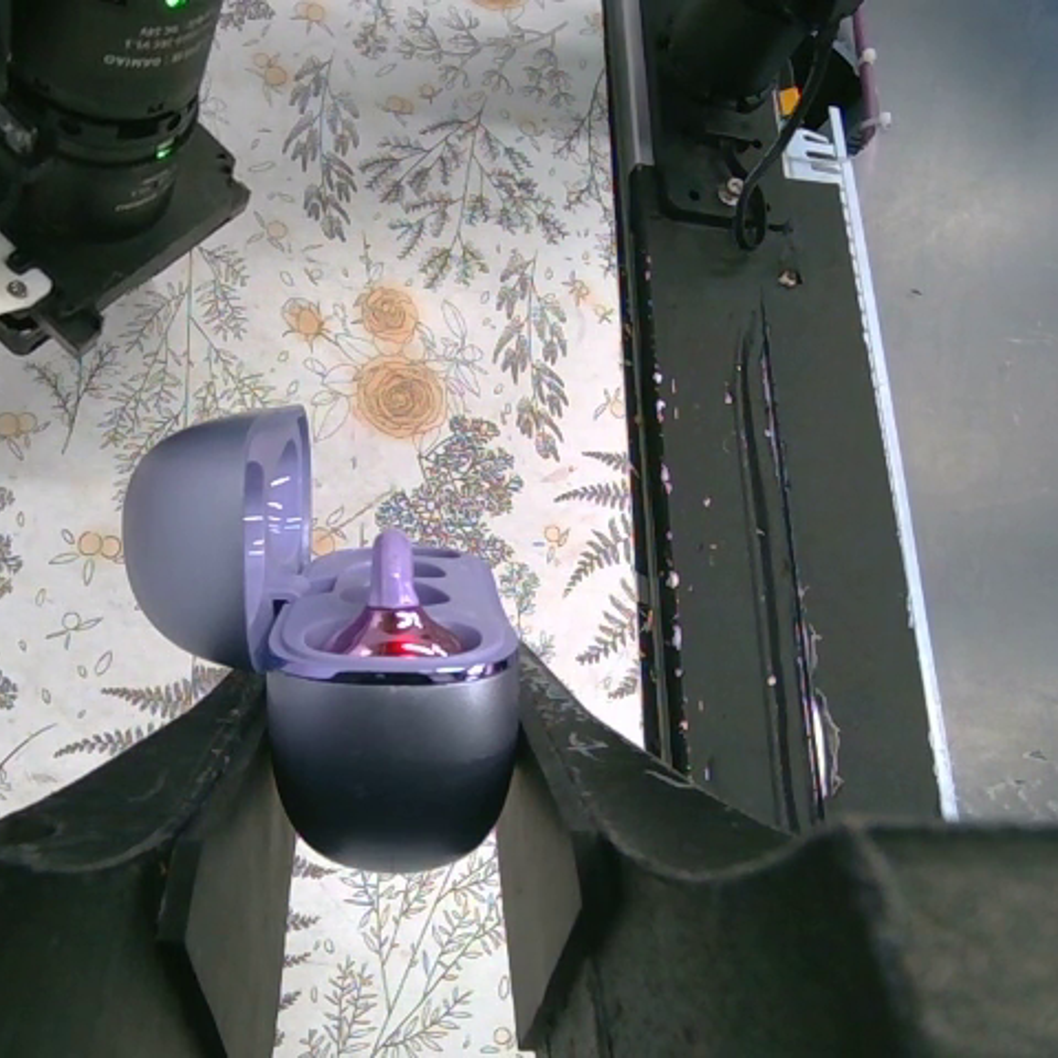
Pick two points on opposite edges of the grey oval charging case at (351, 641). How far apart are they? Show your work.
Physical span ≈ 5.4 cm
Edge pixels: (201, 425), (486, 834)
Apparent span = √((486 - 201)² + (834 - 425)²) = 499 px
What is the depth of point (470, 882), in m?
0.364
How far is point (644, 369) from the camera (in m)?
0.458
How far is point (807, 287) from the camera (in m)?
0.484
